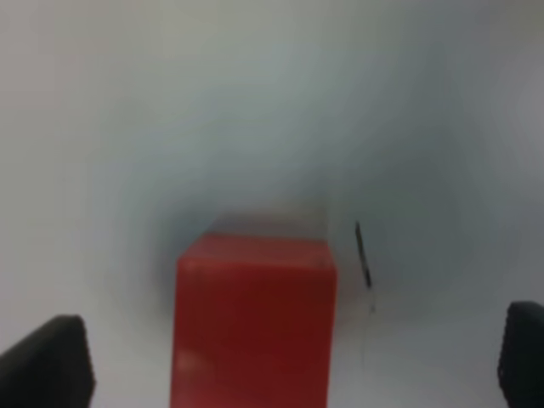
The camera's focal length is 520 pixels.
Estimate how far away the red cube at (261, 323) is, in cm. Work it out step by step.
Real size ≈ 3.8 cm
Edge pixels: (174, 319), (332, 327)
Size in pixels = √((332 − 174)² + (327 − 319)²) = 158 px
Depth = focal length × real size / size in pixels = 520 × 3.8 / 158 = 12.5 cm
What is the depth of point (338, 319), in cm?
16.7
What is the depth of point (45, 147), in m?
0.17
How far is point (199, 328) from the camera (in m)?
0.12
